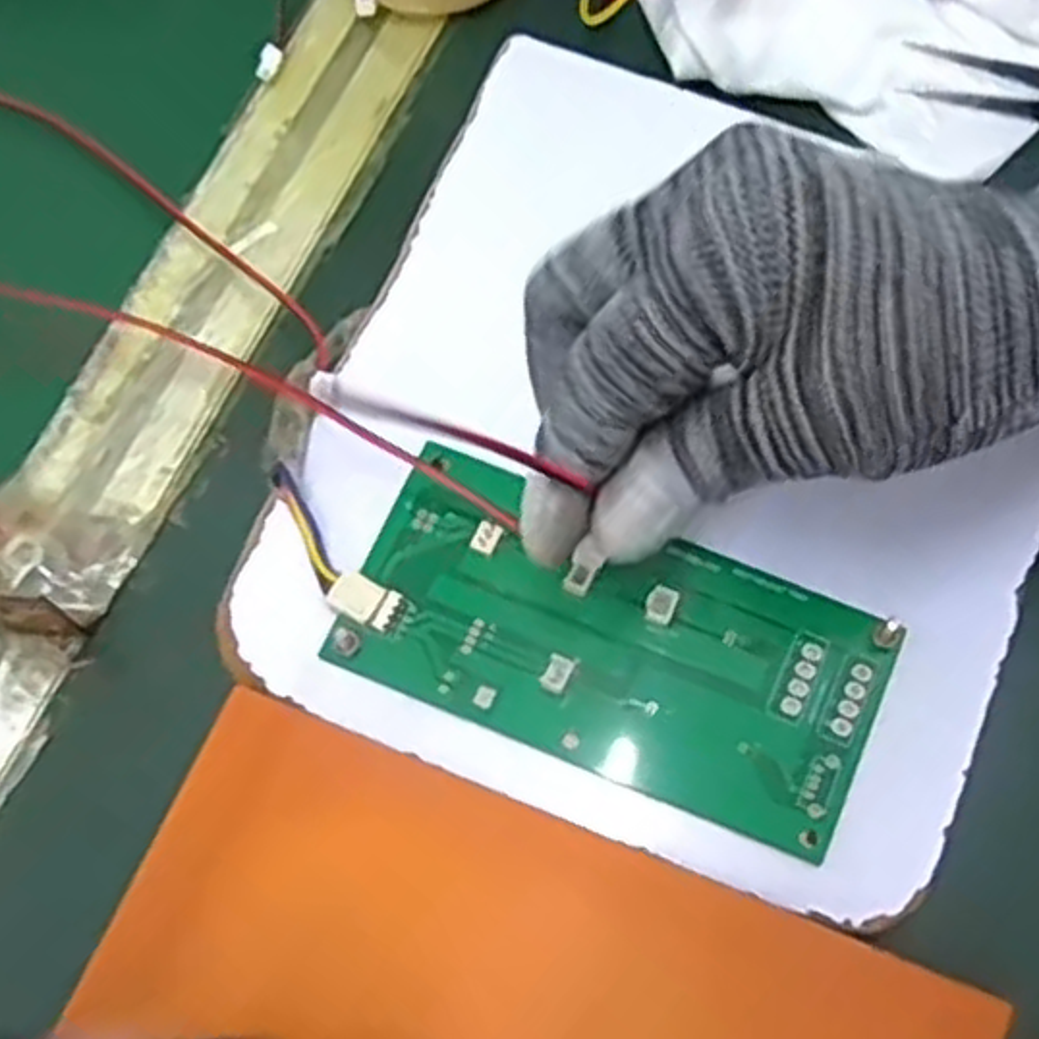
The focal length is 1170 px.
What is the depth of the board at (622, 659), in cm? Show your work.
Edge pixels: (369, 551), (865, 748)
Actual span ~ 13.5 cm
Span in the image = sqrt((865 - 369)**2 + (748 - 551)**2) = 534 px
Distance from the camera = focal length * actual span / span in the image = 1170 * 13.5 / 534 = 29.6 cm
